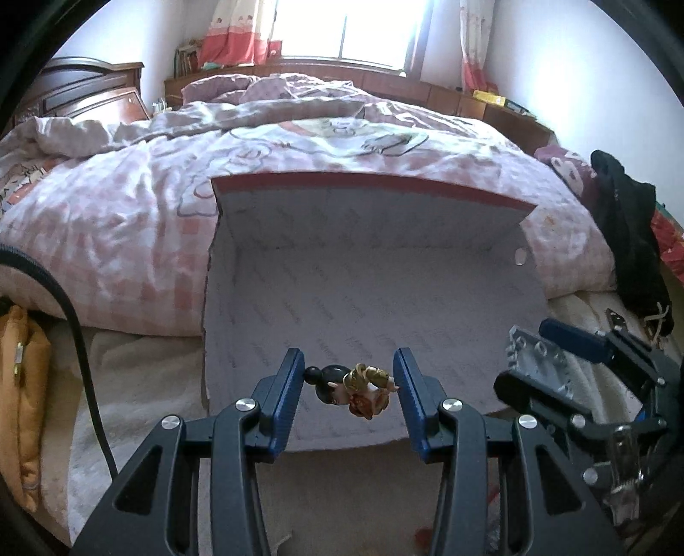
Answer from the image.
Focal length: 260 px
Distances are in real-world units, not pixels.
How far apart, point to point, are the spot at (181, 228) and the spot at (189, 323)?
approximately 3.5 inches
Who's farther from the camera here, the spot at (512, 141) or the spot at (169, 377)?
the spot at (512, 141)
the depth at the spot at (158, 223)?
approximately 8.1 inches
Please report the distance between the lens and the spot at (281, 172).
approximately 5.9 inches
